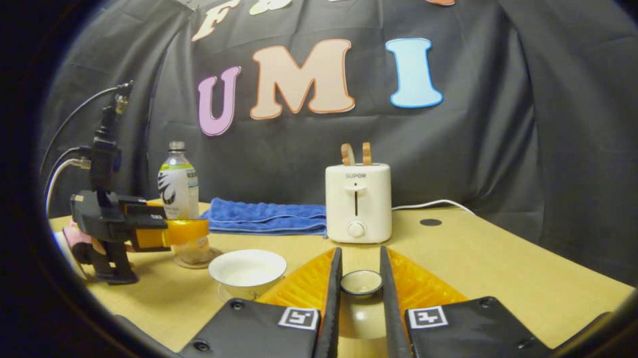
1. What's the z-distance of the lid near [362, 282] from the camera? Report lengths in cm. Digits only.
12.0
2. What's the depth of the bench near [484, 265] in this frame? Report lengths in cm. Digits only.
25.2
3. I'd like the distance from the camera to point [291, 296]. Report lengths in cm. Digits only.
9.1
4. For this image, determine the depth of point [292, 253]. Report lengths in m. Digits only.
0.408
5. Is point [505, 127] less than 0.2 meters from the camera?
No.
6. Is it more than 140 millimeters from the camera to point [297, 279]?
No.
